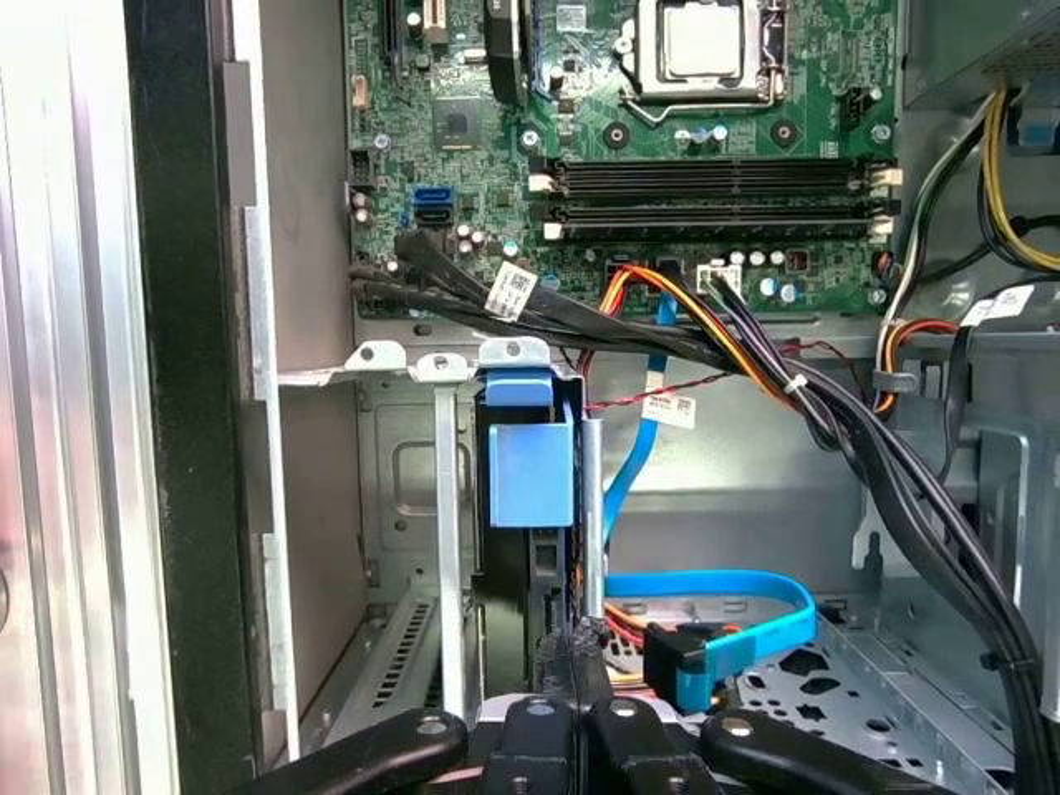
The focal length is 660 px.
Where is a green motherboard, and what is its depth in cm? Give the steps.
Position in the image: (406, 98)
Edges: (351, 156), (891, 156)
Span in the image = 891 − 351 = 540 px
True span ≈ 23.8 cm
Depth = focal length × true span ÷ span in the image = 660 × 23.8 ÷ 540 = 29.1 cm
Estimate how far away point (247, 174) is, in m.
0.147
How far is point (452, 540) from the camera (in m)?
0.169
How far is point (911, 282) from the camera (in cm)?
29.0
